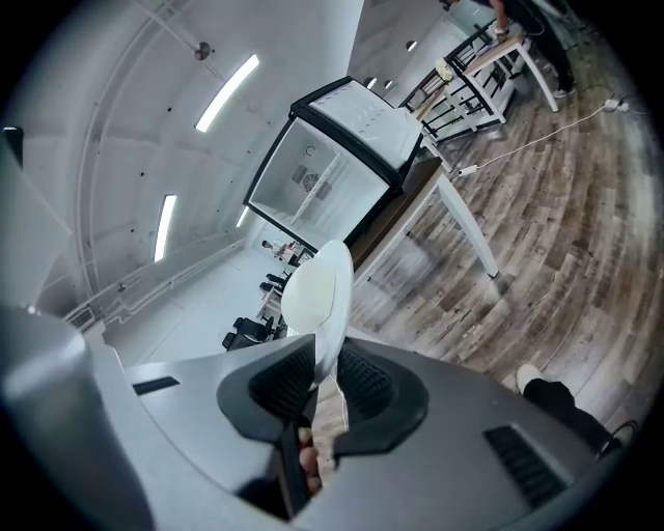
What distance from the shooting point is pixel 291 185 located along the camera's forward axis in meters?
0.754

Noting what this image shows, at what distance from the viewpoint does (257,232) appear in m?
5.409

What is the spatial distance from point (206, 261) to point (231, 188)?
2472 mm

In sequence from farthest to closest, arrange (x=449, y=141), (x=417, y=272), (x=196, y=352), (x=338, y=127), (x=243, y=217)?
(x=243, y=217) → (x=196, y=352) → (x=449, y=141) → (x=417, y=272) → (x=338, y=127)

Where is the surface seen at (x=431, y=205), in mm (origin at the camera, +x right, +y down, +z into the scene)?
(1177, -662, 1587)

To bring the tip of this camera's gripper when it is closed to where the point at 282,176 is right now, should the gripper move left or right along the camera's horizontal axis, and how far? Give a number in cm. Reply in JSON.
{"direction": "left", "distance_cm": 22.8}

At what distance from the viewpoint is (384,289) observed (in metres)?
1.556

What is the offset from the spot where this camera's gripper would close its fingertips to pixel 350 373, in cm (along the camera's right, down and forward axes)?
(2.0, 1.6, -2.1)

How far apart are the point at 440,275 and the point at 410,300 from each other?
12.24 inches

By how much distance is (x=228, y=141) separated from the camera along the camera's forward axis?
9.786 ft

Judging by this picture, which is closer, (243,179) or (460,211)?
(460,211)

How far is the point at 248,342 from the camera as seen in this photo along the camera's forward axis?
2984mm

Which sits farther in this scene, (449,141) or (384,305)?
(449,141)

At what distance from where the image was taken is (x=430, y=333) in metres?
0.876

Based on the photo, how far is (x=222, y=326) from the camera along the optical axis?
3242 mm

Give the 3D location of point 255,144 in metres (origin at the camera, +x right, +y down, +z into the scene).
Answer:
(-2.217, -3.540, 3.800)

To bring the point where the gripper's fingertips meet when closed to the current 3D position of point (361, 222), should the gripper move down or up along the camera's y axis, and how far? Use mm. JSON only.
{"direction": "up", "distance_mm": 215}

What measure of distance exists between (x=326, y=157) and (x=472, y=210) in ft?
4.274

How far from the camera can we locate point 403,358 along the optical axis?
0.069m

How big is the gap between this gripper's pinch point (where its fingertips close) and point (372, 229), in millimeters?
531

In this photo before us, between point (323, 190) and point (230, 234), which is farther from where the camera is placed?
point (230, 234)

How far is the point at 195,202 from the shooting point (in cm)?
333.6

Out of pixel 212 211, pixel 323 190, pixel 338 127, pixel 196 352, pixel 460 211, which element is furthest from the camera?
pixel 212 211

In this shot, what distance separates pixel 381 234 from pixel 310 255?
1.567 ft

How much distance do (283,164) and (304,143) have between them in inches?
5.84

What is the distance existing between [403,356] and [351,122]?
0.650 m

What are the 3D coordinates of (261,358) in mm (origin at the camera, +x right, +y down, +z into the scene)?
(-33, 46, 66)
